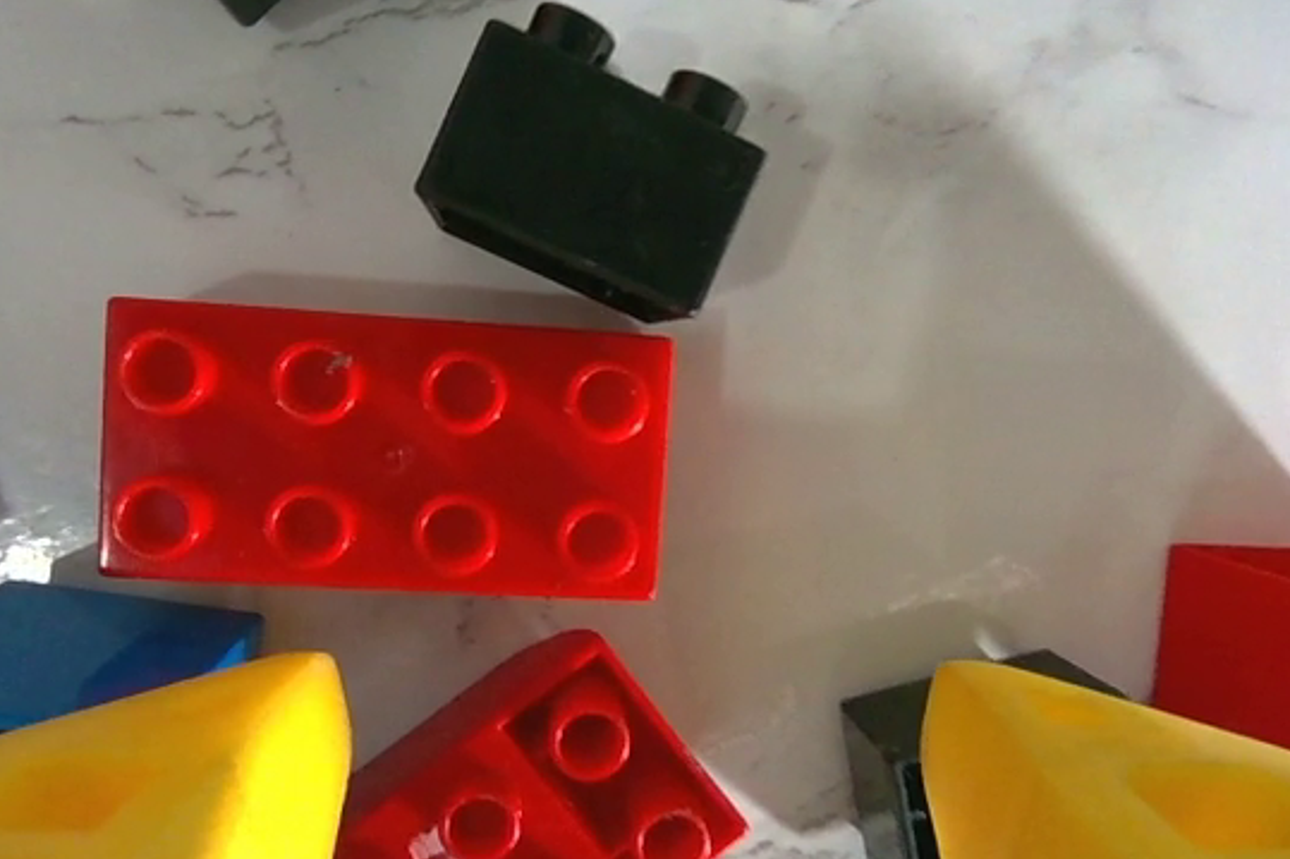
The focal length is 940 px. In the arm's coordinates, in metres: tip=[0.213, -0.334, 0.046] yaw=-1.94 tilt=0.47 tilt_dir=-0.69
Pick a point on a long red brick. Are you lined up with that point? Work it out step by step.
Long red brick: at (386, 448)
Spot straight below the gripper: (614, 652)
Offset right in the image: about -0.026 m
Offset up in the image: about 0.025 m
Image right, in the arm's axes = (cos(yaw), sin(yaw)) = (cos(-1.94), sin(-1.94)) = (-0.361, -0.933)
Image up, in the arm's axes = (-sin(yaw), cos(yaw)) = (0.933, -0.361)
Move = offset right * image right + offset up * image up = -0.026 * (-0.361, -0.933) + 0.025 * (0.933, -0.361) = (0.033, 0.015) m
Target = tip + move = (0.213, -0.334) + (0.033, 0.015) = (0.246, -0.319) m
Distance to move = sqrt(0.033^2 + 0.015^2) = 0.036 m
Lined up (within 0.02 m)? 0.036 >= 0.02, so no
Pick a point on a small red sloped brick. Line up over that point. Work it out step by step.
Small red sloped brick: at (522, 817)
Spot straight below the gripper: (614, 652)
Offset right in the image: about -0.011 m
Offset up in the image: about -0.019 m
Image right, in the arm's axes = (cos(yaw), sin(yaw)) = (cos(-1.94), sin(-1.94)) = (-0.361, -0.933)
Image up, in the arm's axes = (-sin(yaw), cos(yaw)) = (0.933, -0.361)
Move = offset right * image right + offset up * image up = -0.011 * (-0.361, -0.933) + (-0.019) * (0.933, -0.361) = (-0.014, 0.017) m
Target = tip + move = (0.213, -0.334) + (-0.014, 0.017) = (0.199, -0.317) m
Distance to move = sqrt((-0.014)^2 + 0.017^2) = 0.022 m
Lined up before moving (within 0.02 m)? 0.022 >= 0.02, so no
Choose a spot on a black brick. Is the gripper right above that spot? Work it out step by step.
Black brick: at (594, 163)
Spot straight below the gripper: (614, 652)
Offset right in the image: about -0.004 m
Offset up in the image: about 0.055 m
Image right, in the arm's axes = (cos(yaw), sin(yaw)) = (cos(-1.94), sin(-1.94)) = (-0.361, -0.933)
Image up, in the arm's axes = (-sin(yaw), cos(yaw)) = (0.933, -0.361)
Move = offset right * image right + offset up * image up = -0.004 * (-0.361, -0.933) + 0.055 * (0.933, -0.361) = (0.053, -0.016) m
Target = tip + move = (0.213, -0.334) + (0.053, -0.016) = (0.266, -0.350) m
Distance to move = sqrt(0.053^2 + (-0.016)^2) = 0.055 m
Lined up (within 0.02 m)? 0.055 >= 0.02, so no
